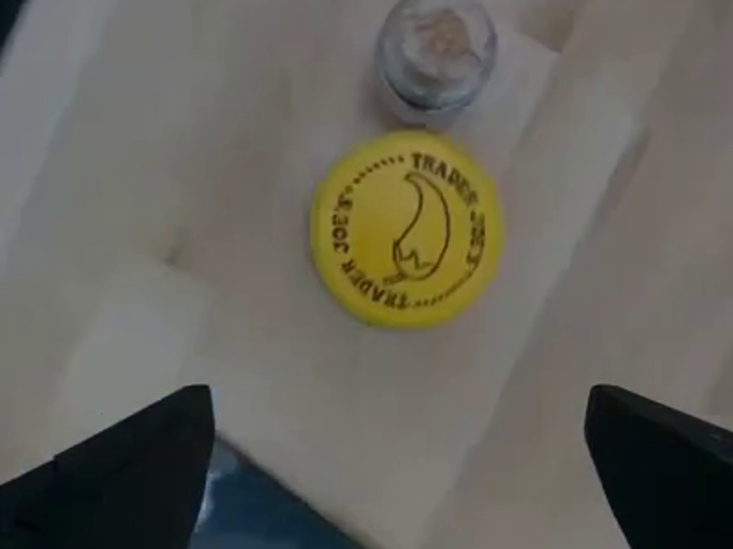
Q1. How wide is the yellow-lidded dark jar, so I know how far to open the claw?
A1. ~1.9 inches.

